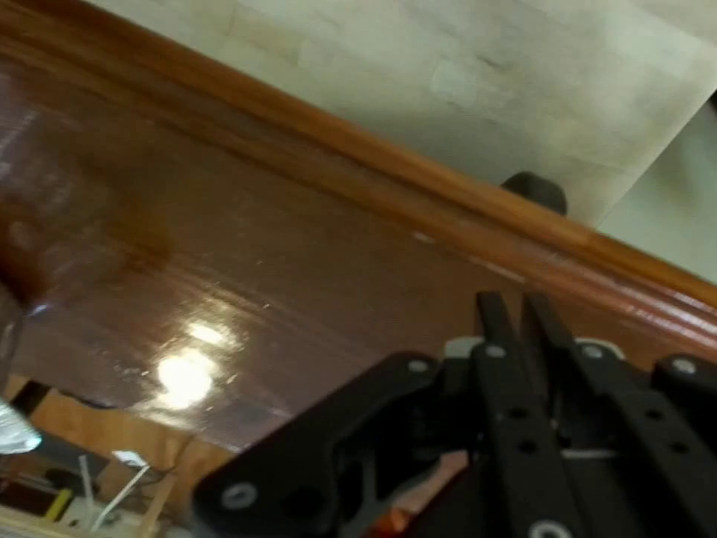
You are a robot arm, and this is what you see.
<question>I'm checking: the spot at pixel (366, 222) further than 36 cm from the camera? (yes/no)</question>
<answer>No.</answer>
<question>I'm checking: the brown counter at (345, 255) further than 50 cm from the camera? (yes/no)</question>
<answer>No.</answer>
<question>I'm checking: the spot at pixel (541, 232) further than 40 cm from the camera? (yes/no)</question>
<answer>No.</answer>
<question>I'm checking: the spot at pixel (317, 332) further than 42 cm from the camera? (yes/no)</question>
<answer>No.</answer>
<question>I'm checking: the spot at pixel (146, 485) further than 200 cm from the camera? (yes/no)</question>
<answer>Yes.</answer>
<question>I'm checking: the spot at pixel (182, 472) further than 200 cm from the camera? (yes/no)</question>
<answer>Yes.</answer>
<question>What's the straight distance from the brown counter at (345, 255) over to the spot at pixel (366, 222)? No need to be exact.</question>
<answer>Roughly 2 cm.</answer>
